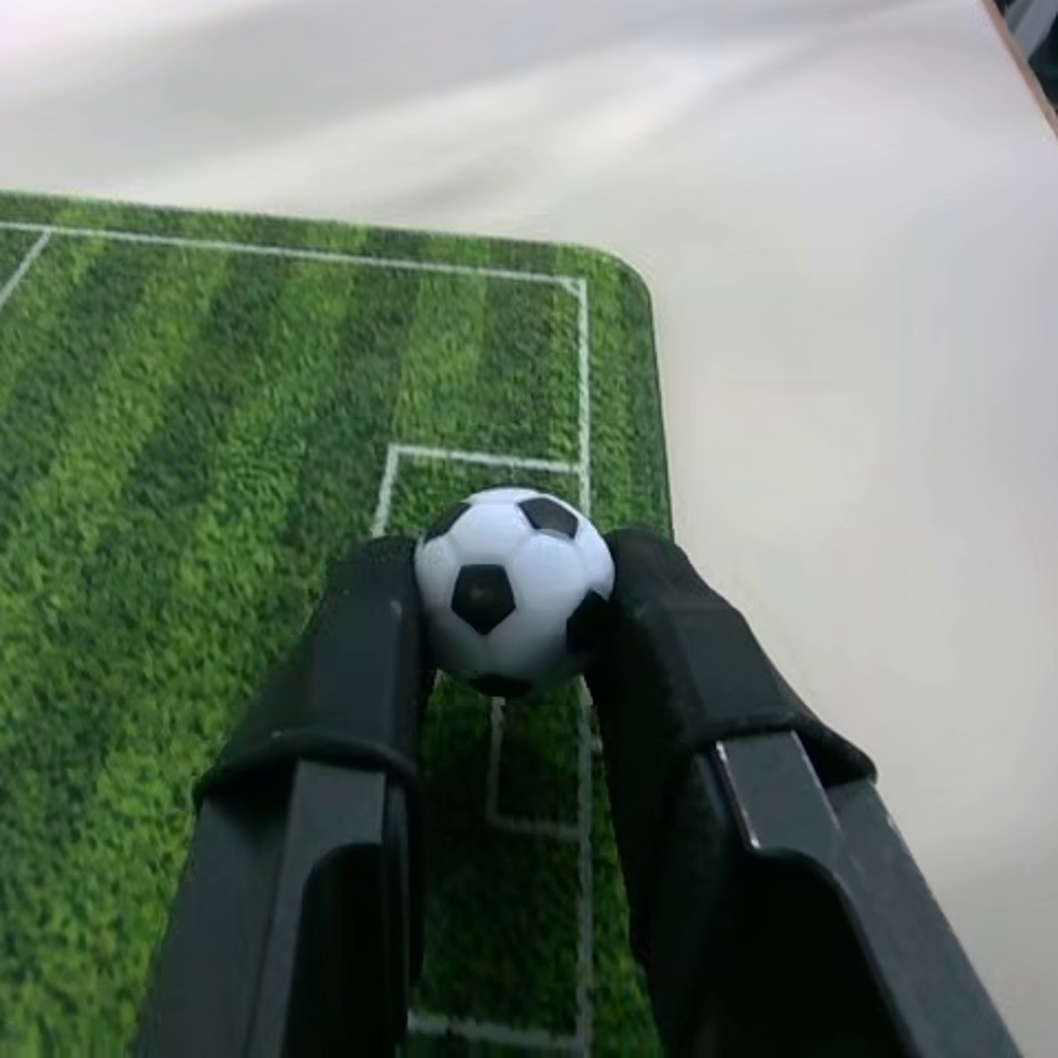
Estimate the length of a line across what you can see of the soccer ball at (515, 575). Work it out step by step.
Actual size: about 2.1 cm
Edge pixels: (498, 490), (539, 689)
Size in the image = sqrt((539 - 498)^2 + (689 - 490)^2) = 203 px
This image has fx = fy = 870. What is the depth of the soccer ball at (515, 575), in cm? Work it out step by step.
Distance from the camera = focal length * actual size / size in the image = 870 * 2.1 / 203 = 9.0 cm
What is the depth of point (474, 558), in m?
0.087
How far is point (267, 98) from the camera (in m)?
0.218
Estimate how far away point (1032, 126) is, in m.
0.212
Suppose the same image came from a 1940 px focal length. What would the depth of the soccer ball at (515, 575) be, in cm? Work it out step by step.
Distance from the camera = focal length * actual size / size in the image = 1940 * 2.1 / 203 = 20.1 cm
